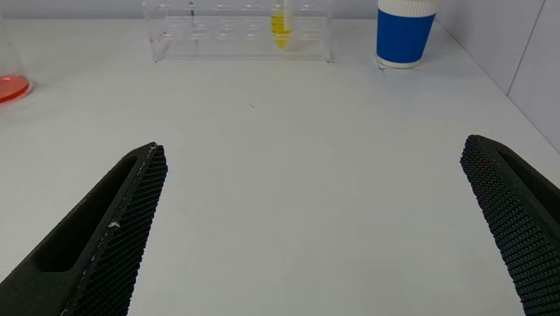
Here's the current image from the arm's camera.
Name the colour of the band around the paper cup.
Blue.
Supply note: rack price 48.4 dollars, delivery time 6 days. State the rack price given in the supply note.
48.4 dollars
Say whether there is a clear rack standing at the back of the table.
Yes, there is.
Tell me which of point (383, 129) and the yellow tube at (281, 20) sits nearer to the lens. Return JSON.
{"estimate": "point (383, 129)"}
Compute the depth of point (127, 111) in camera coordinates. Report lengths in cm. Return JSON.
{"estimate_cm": 42.6}
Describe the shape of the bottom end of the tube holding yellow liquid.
Tapered, like a cone.
